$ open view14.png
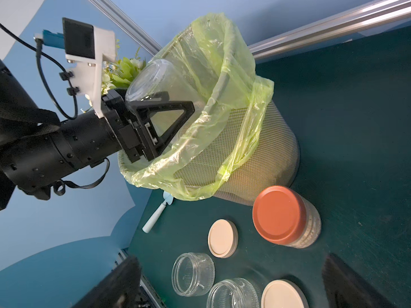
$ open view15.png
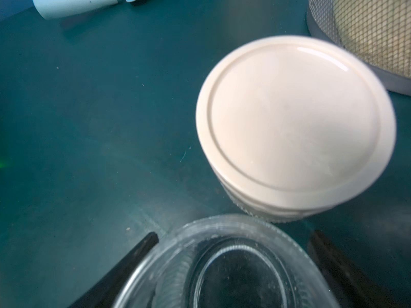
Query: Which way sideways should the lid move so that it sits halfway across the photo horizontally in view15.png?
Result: left
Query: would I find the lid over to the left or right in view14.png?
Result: right
